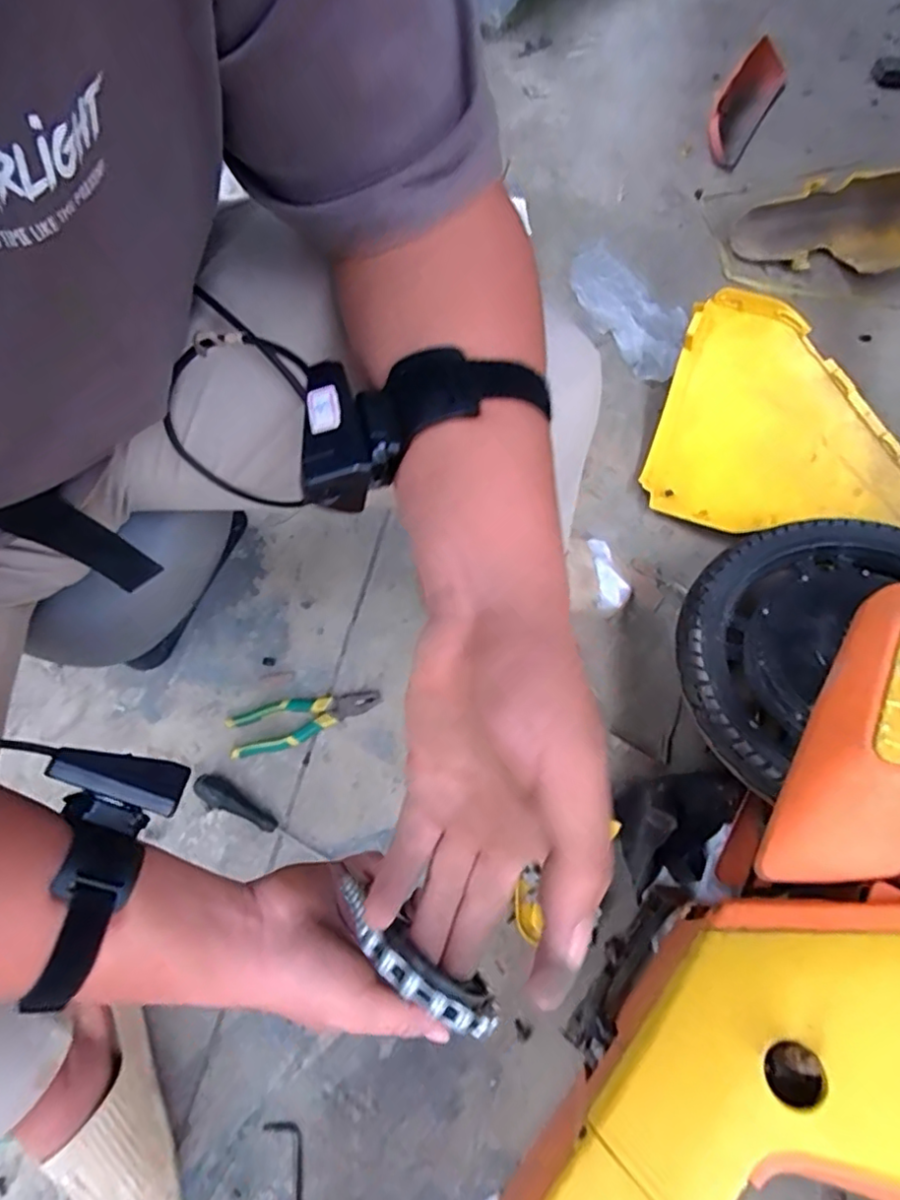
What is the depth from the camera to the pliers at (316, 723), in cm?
78.5
